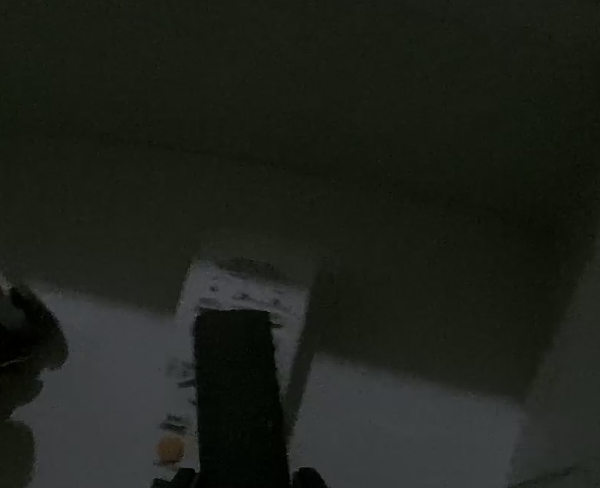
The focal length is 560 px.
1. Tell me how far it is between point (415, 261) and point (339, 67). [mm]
about 86 mm
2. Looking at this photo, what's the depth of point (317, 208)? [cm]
about 24.6 cm
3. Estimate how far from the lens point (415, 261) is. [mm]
about 232 mm
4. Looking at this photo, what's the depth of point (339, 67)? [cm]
about 19.6 cm
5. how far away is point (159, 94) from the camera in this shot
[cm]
about 23.3 cm
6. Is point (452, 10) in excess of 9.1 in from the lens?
no
